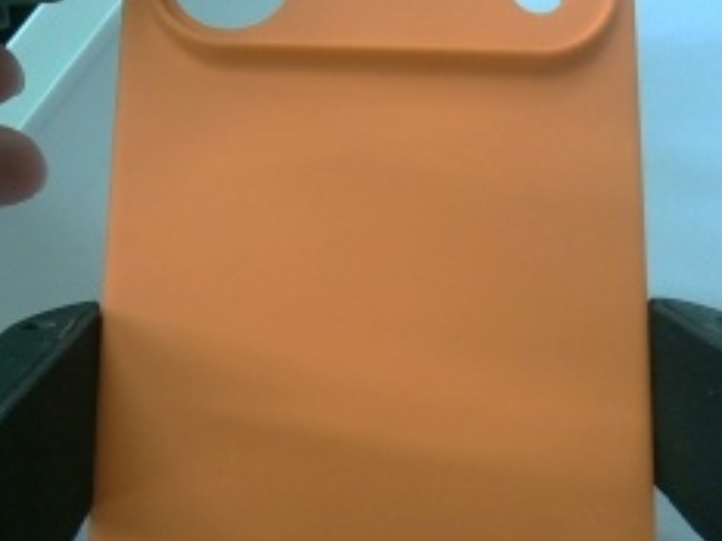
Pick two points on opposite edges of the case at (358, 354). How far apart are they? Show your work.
Actual size ~ 7.1 cm
Edge pixels: (104, 354), (645, 354)
Size in pixels = 645 - 104 = 541 px
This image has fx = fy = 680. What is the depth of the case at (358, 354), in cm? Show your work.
Depth = focal length * actual size / size in pixels = 680 * 7.1 / 541 = 8.9 cm
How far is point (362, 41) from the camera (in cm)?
9.2
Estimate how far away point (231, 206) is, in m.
0.091
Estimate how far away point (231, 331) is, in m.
0.089
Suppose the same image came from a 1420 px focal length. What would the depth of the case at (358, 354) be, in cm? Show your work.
Depth = focal length * actual size / size in pixels = 1420 * 7.1 / 541 = 18.6 cm
